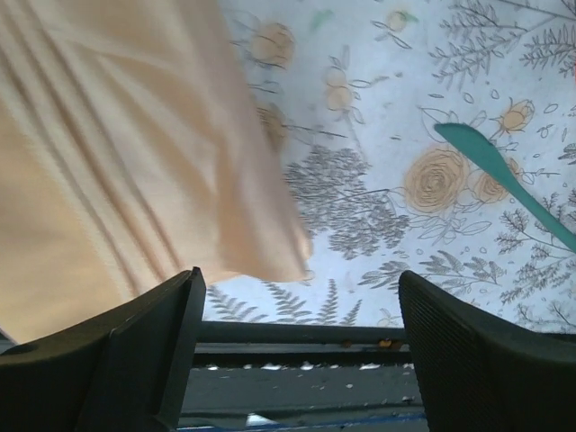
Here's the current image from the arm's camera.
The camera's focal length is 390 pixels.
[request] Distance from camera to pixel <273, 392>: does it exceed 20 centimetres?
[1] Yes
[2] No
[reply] 1
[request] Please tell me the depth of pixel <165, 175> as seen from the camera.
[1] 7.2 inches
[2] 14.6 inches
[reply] 1
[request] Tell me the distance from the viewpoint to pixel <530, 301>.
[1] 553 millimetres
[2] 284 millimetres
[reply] 2
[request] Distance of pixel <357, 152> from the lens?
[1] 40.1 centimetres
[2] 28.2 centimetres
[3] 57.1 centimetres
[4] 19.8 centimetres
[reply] 4
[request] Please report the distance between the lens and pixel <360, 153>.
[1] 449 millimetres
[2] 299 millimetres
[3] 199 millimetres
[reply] 3
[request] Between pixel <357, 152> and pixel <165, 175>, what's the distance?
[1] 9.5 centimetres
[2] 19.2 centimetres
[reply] 1
